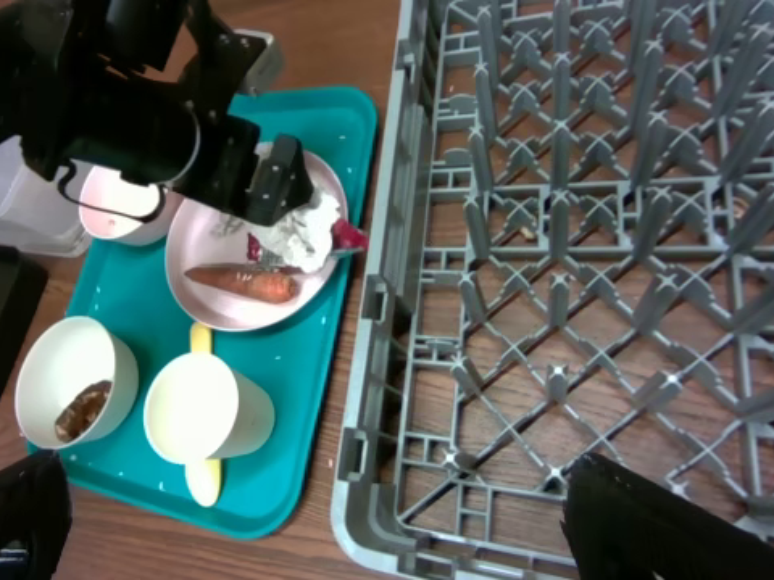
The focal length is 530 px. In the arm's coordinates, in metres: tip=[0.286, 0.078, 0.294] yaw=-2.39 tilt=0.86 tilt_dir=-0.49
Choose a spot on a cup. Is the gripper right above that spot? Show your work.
Cup: pixel (208, 405)
Spot straight below the gripper: (471, 487)
Error right in the image ≈ -0.172 m
Error up in the image ≈ 0.055 m
Image right, in the arm's axes = (cos(yaw), sin(yaw)) = (cos(-2.39), sin(-2.39)) = (-0.731, -0.683)
Image up, in the arm's axes = (-sin(yaw), cos(yaw)) = (0.683, -0.731)
Move = error right × image right + error up × image up = -0.172 × (-0.731, -0.683) + 0.055 × (0.683, -0.731) = (0.163, 0.077) m
Goal = tip + move = (0.286, 0.078) + (0.163, 0.077) = (0.449, 0.155) m
Distance to move = √(0.163² + 0.077²) = 0.180 m
Lined up (within 0.02 m)? 0.180 ≥ 0.02, so no
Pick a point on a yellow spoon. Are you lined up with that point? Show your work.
Yellow spoon: pixel (200, 337)
Spot straight below the gripper: (471, 487)
Error right in the image ≈ -0.229 m
Error up in the image ≈ 0.129 m
Image right, in the arm's axes = (cos(yaw), sin(yaw)) = (cos(-2.39), sin(-2.39)) = (-0.731, -0.683)
Image up, in the arm's axes = (-sin(yaw), cos(yaw)) = (0.683, -0.731)
Move = error right × image right + error up × image up = -0.229 × (-0.731, -0.683) + 0.129 × (0.683, -0.731) = (0.256, 0.062) m
Goal = tip + move = (0.286, 0.078) + (0.256, 0.062) = (0.542, 0.140) m
Distance to move = √(0.256² + 0.062²) = 0.263 m
Lined up (within 0.02 m)? 0.263 ≥ 0.02, so no
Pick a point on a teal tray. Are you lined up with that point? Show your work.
Teal tray: pixel (282, 353)
Spot straight below the gripper: (471, 487)
Error right in the image ≈ -0.147 m
Error up in the image ≈ 0.108 m
Image right, in the arm's axes = (cos(yaw), sin(yaw)) = (cos(-2.39), sin(-2.39)) = (-0.731, -0.683)
Image up, in the arm's axes = (-sin(yaw), cos(yaw)) = (0.683, -0.731)
Move = error right × image right + error up × image up = -0.147 × (-0.731, -0.683) + 0.108 × (0.683, -0.731) = (0.181, 0.021) m
Goal = tip + move = (0.286, 0.078) + (0.181, 0.021) = (0.467, 0.099) m
Distance to move = √(0.181² + 0.021²) = 0.182 m
Lined up (within 0.02 m)? 0.182 ≥ 0.02, so no
